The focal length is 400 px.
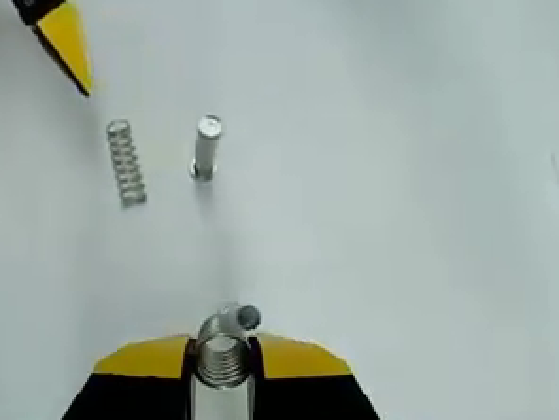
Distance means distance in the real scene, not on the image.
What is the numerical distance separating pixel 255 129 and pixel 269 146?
0.047ft

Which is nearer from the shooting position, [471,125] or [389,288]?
[389,288]

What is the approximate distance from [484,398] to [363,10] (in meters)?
0.327

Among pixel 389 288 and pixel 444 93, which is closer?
pixel 389 288

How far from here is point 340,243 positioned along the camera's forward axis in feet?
0.815

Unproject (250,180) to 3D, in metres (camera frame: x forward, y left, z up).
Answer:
(0.245, 0.018, 0.018)

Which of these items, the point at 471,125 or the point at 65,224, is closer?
the point at 65,224

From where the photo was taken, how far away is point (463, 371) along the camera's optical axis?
24.6 cm

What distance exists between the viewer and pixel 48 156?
0.216 meters

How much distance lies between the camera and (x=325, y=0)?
308mm

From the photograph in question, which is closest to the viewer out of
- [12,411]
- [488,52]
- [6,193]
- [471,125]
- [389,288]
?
[12,411]

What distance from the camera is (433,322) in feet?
0.820

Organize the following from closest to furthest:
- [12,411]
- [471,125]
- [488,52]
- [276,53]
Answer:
[12,411] → [276,53] → [471,125] → [488,52]

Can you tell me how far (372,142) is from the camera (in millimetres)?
276

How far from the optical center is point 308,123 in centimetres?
26.7

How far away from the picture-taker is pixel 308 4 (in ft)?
0.990

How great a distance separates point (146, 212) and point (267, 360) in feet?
0.489

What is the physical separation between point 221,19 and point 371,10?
13.8 centimetres

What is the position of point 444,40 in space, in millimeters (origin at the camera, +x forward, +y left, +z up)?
(333, -162, 151)

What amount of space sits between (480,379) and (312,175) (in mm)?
195

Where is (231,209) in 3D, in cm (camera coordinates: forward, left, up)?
(23.7, 2.8, 0.1)

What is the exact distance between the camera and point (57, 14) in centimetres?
15.6
